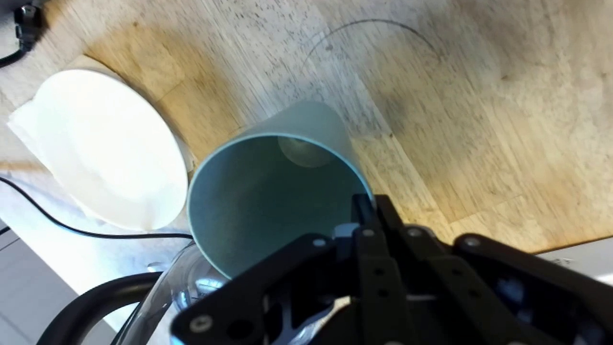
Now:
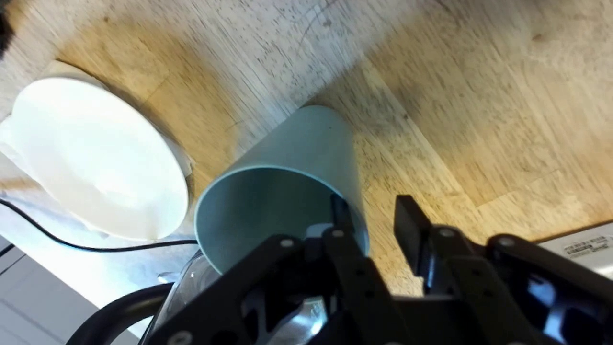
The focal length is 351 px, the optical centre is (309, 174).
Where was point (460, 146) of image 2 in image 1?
[437, 166]
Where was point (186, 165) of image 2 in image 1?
[189, 161]
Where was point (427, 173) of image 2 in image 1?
[407, 188]
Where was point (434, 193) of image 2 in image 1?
[412, 208]
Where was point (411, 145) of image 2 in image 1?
[394, 162]
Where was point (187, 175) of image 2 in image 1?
[189, 171]
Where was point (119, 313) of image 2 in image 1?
[108, 294]
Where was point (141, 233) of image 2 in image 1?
[137, 223]
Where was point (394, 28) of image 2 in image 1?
[386, 58]
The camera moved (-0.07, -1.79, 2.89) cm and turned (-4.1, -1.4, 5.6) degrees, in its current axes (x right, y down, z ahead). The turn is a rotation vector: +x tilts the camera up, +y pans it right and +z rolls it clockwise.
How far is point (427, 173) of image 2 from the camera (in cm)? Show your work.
In image 1: (407, 188)
Lens distortion: small
With the camera's turn undone = (407, 188) rotated by (4.1, 1.4, -5.6) degrees = (416, 153)
Shift in y = 153 − 173 = -20 px
Pixels from centre = 153 − 174 = -21 px
Depth = (focal length × move down − pixels from centre × move ahead) / shift = (351 × (-1.79) − (-21) × 2.89) / (-20) = (-628.29 − (-60.69)) / (-20) = -567.6 / (-20) = 28.4 cm
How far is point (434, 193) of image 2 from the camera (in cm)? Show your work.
In image 1: (412, 208)
Lens distortion: small
With the camera's turn undone = (412, 208) rotated by (4.1, 1.4, -5.6) degrees = (423, 172)
Shift in y = 172 − 193 = -21 px
Pixels from centre = 172 − 174 = -2 px
Depth = (focal length × move down − pixels from centre × move ahead) / shift = (351 × (-1.79) − (-2) × 2.89) / (-21) = (-628.29 − (-5.78)) / (-21) = -622.51 / (-21) = 29.6 cm
